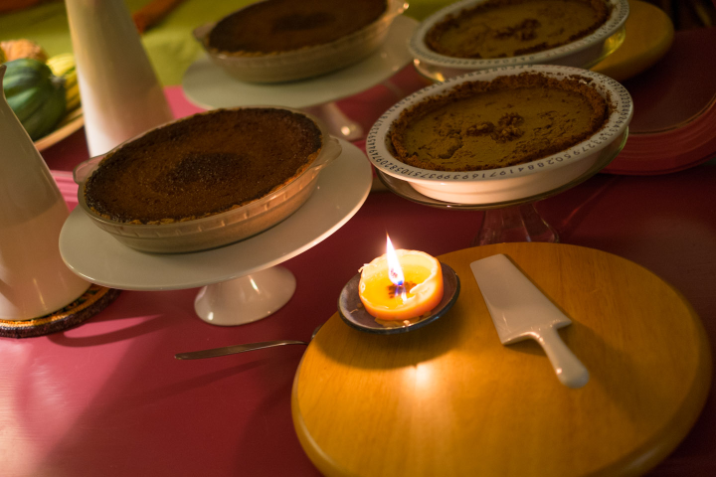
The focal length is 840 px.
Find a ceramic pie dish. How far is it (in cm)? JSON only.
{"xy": [213, 222], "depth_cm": 76.3}
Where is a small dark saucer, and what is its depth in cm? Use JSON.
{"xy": [374, 326], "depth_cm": 71.7}
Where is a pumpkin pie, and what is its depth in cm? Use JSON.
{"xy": [203, 166], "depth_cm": 87.6}
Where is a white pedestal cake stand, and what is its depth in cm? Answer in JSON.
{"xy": [227, 265], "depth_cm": 76.7}
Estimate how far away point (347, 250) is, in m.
0.95
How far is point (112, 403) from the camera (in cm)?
82.1
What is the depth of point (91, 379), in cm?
85.9
